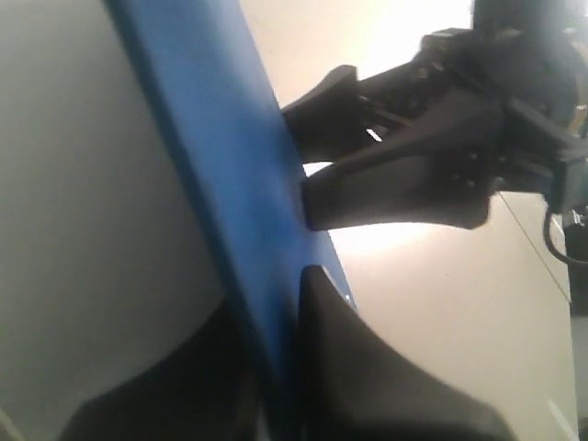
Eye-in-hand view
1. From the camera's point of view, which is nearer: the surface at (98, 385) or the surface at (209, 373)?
the surface at (209, 373)
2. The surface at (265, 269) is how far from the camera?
99mm
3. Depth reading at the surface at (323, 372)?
75mm
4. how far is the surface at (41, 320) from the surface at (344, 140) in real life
161mm
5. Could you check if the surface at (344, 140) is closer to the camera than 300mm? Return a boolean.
true
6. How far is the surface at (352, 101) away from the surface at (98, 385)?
167mm
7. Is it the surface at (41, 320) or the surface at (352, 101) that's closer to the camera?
the surface at (41, 320)
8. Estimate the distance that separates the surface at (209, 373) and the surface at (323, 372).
19mm
